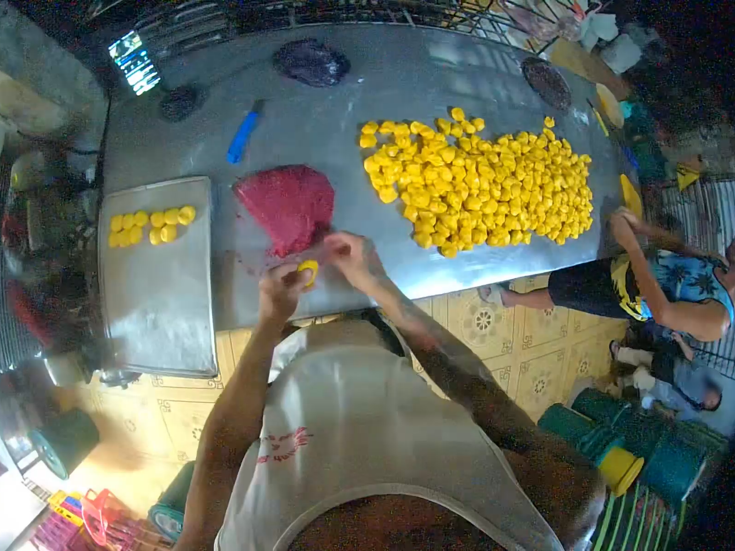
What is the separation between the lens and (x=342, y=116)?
577 mm

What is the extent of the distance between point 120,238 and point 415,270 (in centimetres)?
69.2

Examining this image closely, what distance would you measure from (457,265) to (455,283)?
0.049m

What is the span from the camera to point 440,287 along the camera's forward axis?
2.180 feet

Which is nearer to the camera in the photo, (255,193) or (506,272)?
(255,193)

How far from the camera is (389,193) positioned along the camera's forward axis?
606mm

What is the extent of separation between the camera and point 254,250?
1.793 feet

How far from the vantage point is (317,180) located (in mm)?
585

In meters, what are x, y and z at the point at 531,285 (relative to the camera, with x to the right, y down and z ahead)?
(1.034, 0.055, 1.556)

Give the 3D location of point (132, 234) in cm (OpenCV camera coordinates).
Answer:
(-51.9, -9.6, 46.4)

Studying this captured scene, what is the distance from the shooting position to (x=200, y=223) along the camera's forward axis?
0.513 meters

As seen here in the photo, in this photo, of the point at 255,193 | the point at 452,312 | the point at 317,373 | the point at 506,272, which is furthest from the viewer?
the point at 452,312

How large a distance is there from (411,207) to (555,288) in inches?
34.40

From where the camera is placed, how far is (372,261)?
0.490 m

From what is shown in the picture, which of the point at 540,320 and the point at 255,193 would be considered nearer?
the point at 255,193

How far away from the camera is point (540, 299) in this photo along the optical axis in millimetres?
1581

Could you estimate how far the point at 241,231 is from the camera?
0.544 m

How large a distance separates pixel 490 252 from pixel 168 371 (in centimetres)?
84.3

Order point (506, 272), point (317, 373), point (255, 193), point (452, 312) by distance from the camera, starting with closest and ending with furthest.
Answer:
point (317, 373) → point (255, 193) → point (506, 272) → point (452, 312)

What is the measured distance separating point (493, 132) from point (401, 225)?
378 mm

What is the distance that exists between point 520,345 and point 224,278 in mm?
1671

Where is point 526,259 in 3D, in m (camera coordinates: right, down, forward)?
(0.440, -0.045, 0.687)
